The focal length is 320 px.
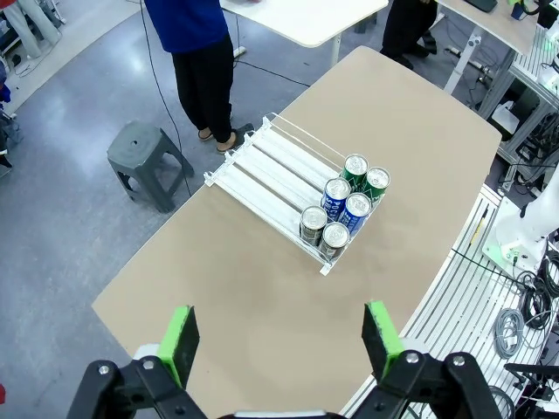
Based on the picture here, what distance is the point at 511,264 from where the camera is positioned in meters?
0.80

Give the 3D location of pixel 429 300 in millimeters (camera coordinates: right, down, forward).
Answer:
(415, 247, 789)

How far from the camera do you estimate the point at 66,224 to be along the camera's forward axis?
169.7 centimetres

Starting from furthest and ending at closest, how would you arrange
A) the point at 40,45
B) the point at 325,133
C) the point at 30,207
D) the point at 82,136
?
the point at 40,45
the point at 82,136
the point at 30,207
the point at 325,133

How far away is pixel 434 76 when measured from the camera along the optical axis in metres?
2.16

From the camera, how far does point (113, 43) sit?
7.959 ft

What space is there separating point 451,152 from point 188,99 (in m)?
1.30

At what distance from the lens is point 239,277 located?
69.5cm

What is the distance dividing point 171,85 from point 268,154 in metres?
1.74

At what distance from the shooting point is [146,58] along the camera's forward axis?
229.2 centimetres

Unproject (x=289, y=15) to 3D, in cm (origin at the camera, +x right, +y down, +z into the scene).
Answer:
(3.5, -79.2, 109.3)

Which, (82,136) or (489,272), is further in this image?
(82,136)

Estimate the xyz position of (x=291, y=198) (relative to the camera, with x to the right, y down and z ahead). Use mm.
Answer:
(26, -33, 763)

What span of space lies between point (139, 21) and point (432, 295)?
3332mm

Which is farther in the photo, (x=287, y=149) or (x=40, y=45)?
(x=40, y=45)

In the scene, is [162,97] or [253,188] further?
[162,97]

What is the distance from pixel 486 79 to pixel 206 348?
9.350 ft

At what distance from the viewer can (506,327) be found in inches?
29.05

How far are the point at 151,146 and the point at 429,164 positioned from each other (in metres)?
1.21

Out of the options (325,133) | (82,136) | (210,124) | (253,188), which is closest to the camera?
(253,188)

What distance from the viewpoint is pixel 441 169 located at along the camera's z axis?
80.0 centimetres

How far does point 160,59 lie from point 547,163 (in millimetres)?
3044

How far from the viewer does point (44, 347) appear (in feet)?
4.49
